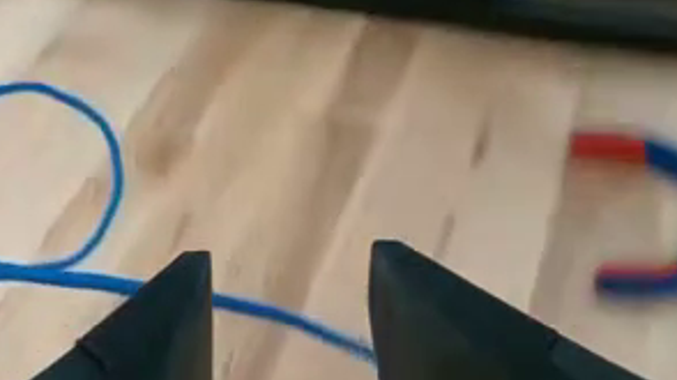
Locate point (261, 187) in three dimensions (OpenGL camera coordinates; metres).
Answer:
(-0.040, 0.001, -0.372)

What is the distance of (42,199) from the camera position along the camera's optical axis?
371 mm

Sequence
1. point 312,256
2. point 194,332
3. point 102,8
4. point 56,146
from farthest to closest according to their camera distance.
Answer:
point 102,8 > point 56,146 > point 312,256 > point 194,332

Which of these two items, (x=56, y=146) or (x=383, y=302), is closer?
(x=383, y=302)

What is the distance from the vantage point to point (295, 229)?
354 millimetres

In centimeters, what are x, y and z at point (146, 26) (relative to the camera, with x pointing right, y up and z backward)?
(-12.4, 10.5, -46.4)

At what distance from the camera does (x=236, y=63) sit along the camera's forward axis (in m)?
0.436

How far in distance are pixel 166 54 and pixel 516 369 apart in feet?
1.329

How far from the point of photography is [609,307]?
1.066 ft

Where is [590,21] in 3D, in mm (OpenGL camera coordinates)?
(132, 90, -419)

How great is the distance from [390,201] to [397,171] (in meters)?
0.019

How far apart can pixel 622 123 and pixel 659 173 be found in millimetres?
35

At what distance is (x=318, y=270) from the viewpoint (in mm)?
339

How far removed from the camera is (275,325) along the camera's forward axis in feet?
1.052

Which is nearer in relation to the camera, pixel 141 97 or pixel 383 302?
pixel 383 302

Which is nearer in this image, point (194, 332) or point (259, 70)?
point (194, 332)

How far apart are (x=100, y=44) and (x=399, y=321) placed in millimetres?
408

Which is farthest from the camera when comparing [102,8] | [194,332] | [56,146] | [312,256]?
[102,8]

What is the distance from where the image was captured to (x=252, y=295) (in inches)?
13.04

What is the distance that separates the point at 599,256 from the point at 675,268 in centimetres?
2.8

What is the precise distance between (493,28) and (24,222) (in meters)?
0.278

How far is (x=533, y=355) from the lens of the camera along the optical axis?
0.244ft

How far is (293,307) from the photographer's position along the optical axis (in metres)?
0.326
